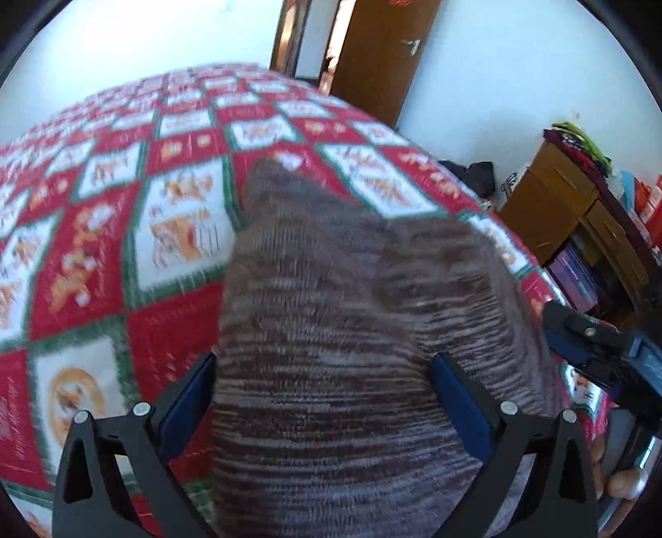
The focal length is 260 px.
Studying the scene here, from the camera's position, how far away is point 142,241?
14.2 cm

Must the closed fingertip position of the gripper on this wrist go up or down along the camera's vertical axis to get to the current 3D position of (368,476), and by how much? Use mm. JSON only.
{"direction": "down", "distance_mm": 38}

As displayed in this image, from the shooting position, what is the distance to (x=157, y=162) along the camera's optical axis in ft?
0.66

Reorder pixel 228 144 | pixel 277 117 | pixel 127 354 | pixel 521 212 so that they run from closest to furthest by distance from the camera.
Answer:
pixel 127 354 < pixel 228 144 < pixel 277 117 < pixel 521 212

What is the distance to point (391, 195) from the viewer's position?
22.7cm

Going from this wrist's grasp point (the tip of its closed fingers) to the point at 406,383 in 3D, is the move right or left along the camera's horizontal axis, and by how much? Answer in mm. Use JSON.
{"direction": "right", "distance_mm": 34}

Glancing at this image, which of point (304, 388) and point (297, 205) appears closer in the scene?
point (304, 388)

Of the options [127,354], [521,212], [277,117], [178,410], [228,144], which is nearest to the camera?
[178,410]

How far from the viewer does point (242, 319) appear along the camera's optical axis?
9.1 centimetres

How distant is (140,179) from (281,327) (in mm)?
219

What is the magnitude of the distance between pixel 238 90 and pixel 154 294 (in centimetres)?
49.0

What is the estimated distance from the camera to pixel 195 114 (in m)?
0.29

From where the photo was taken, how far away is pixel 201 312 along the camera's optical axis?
124 millimetres

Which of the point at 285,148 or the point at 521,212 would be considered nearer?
the point at 285,148

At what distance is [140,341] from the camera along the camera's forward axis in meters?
0.10

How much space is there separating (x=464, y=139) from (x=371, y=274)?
1.86 m

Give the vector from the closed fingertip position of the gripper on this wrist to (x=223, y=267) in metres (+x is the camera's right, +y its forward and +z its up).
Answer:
(-0.060, 0.014, 0.044)

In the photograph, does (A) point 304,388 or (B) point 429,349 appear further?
(B) point 429,349

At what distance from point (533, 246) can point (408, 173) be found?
100.0 cm

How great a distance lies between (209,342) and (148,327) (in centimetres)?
3.7

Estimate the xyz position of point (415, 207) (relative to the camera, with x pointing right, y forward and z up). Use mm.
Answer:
(87, 223, 71)

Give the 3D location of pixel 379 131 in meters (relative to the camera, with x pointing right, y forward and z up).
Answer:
(0.091, 0.351, 0.245)

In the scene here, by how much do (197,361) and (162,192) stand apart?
6.37 inches

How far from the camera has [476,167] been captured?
1232 millimetres

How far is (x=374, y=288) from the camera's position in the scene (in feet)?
0.39

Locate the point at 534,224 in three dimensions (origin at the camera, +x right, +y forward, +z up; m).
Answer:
(0.903, 0.786, 0.253)

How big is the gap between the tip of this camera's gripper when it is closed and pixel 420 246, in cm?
8.7
